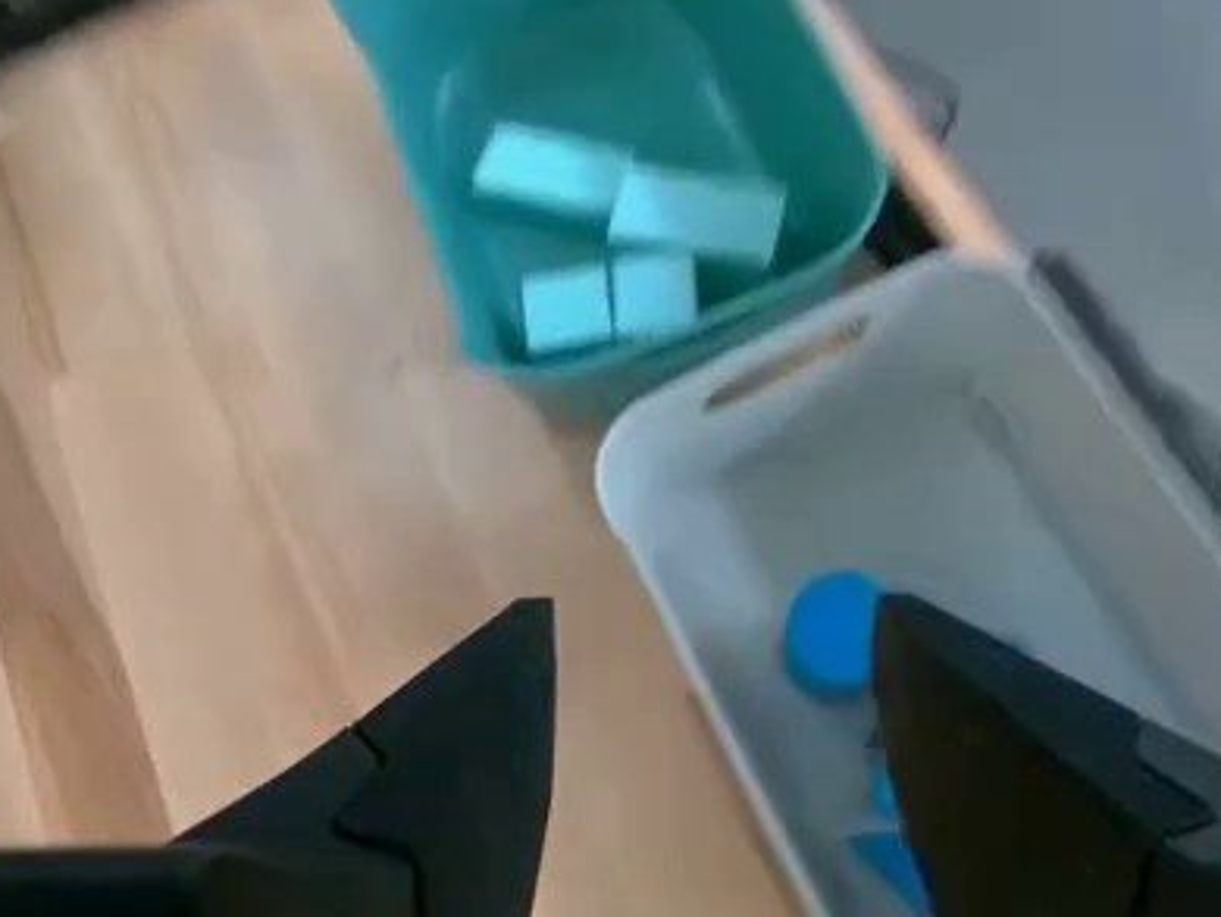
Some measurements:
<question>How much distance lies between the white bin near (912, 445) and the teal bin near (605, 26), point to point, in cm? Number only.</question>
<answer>22.9</answer>
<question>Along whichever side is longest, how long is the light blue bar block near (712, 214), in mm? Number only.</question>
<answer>61</answer>
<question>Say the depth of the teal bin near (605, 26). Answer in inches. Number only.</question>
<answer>17.4</answer>
